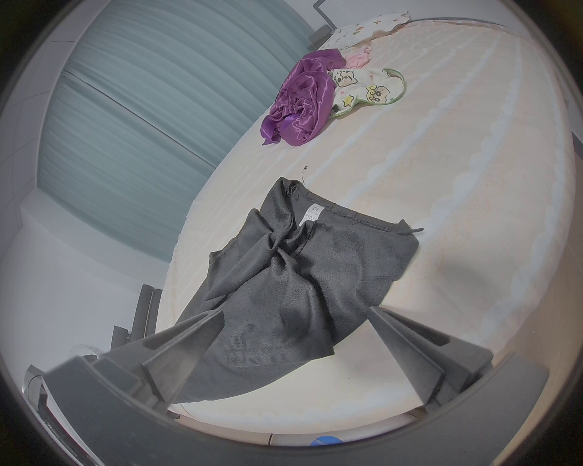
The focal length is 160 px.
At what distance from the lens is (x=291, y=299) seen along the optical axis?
0.115 meters

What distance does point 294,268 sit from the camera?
129mm

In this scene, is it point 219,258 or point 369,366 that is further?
point 219,258

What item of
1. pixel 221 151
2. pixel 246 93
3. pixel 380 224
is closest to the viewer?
pixel 380 224

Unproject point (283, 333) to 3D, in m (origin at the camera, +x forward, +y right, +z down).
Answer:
(0.112, -0.006, 0.079)

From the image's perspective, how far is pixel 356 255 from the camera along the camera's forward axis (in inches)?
4.39

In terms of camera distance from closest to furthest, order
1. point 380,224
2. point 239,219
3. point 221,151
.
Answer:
point 380,224 → point 239,219 → point 221,151

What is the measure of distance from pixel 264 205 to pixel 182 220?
194.2cm

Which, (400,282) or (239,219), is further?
(239,219)

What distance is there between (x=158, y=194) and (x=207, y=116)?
3.223 ft

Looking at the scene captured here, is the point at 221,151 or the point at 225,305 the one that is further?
the point at 221,151

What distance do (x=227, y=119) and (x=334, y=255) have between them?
5.377 ft

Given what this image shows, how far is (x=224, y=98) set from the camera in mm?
1068

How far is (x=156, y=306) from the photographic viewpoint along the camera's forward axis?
145.8 centimetres

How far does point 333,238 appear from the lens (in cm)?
13.6

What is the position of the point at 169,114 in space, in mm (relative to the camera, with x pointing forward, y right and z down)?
(970, -1095, -1072)

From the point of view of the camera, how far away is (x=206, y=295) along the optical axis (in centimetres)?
22.2

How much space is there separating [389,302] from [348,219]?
0.078 metres

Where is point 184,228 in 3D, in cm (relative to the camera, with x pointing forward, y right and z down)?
(95.3, -73.3, -3.4)

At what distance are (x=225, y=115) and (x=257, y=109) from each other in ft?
0.998

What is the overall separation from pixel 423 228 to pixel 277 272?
123 millimetres

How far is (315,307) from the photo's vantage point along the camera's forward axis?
0.103m

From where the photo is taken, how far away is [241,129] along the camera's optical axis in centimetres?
129.7
